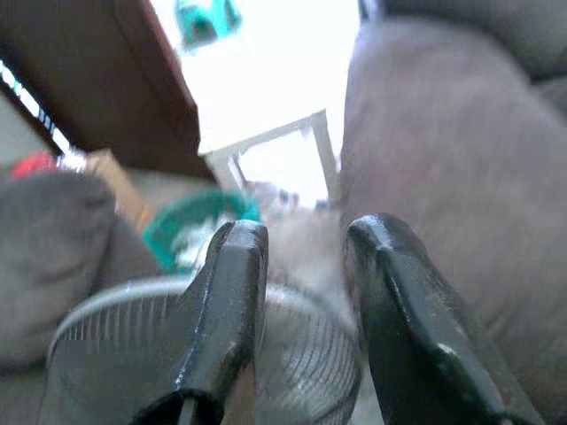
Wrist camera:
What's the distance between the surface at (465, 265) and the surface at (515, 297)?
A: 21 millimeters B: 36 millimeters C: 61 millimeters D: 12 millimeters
B
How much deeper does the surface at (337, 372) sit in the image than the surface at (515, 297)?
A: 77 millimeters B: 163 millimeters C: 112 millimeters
B
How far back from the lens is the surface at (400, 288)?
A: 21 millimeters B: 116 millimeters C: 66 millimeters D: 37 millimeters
C
